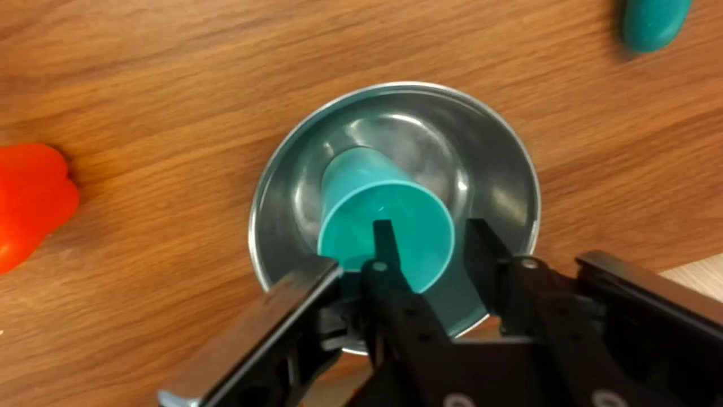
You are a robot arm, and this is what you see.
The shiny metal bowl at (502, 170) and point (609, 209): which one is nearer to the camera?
That would be the shiny metal bowl at (502, 170).
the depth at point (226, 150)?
20.0 cm or so.
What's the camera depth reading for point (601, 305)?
11.6 cm, roughly.
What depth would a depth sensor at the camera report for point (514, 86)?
Maybe 20.5 cm.
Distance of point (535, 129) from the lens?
Around 21.4 cm.
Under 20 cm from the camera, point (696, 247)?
no
